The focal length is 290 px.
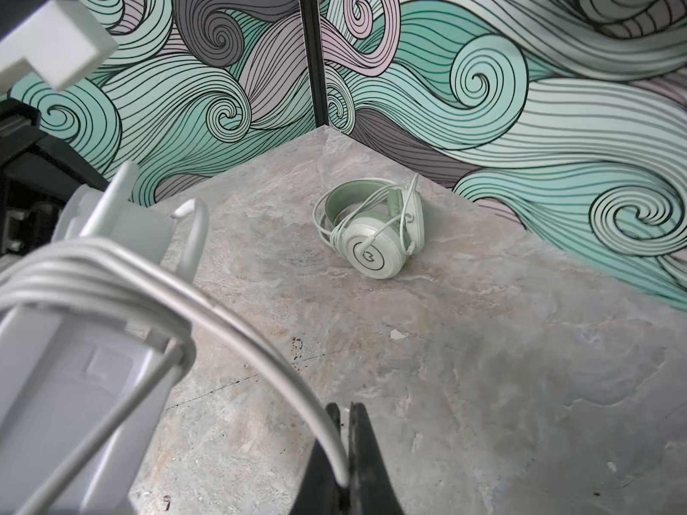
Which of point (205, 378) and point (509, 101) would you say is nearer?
point (205, 378)

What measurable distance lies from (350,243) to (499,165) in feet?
1.052

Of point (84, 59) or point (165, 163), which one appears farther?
point (165, 163)

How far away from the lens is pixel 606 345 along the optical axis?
379 mm

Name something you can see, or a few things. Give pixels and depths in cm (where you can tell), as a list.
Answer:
- headband (342, 199): 56.9 cm
- mint green headphones (369, 228): 40.3 cm
- white cable strand (276, 356)

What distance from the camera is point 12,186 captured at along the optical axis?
0.141m

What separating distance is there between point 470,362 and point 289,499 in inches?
10.04

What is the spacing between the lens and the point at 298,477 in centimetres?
31.0

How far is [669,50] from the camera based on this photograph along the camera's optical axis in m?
0.317

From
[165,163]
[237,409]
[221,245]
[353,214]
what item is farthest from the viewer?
[165,163]

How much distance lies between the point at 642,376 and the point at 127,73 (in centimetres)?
92.0

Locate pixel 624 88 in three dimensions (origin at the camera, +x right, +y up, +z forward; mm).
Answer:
(351, 199, 358)

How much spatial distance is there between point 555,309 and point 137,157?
2.699 ft

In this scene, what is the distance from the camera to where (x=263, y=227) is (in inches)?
22.32

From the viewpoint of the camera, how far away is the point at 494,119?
498 millimetres

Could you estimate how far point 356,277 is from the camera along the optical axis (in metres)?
0.476

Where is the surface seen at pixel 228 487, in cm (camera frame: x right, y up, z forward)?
(-12.2, -22.7, 30.9)

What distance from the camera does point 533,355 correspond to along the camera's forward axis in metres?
0.377
